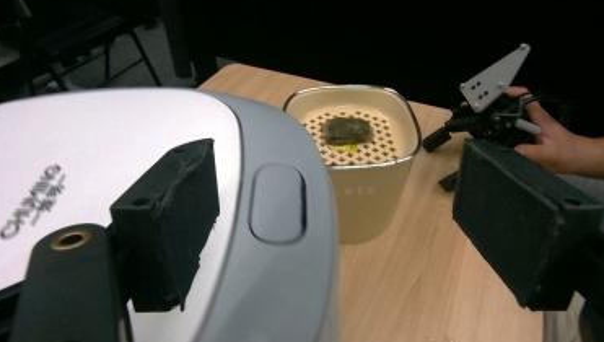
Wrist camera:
1. Determine the distance from the spot at x=264, y=189 to the white lid located at x=90, y=163.
a: 7.6cm
b: 11.0cm
a
2. How far does the white lid located at x=90, y=163 lie from the point of view of this shot?
a: 8.1cm
b: 15.2cm
b
3. dist the spot at x=150, y=308 to the spot at x=36, y=225?
a: 4.4cm
b: 2.5cm
c: 7.8cm
d: 13.9cm
c
4. Which is further off, the spot at x=158, y=258 or the spot at x=36, y=225?
a: the spot at x=158, y=258
b: the spot at x=36, y=225
b
5. Who's farther from the camera here, the spot at x=264, y=189 or the spot at x=323, y=144?
a: the spot at x=264, y=189
b: the spot at x=323, y=144
b
6. Camera distance of the spot at x=415, y=217?
a: 163.8cm
b: 68.1cm
c: 43.9cm
d: 105.6cm
c
7. how far the spot at x=158, y=258 from the spot at x=415, y=217
a: 87.0cm
b: 185.9cm
c: 40.7cm
c
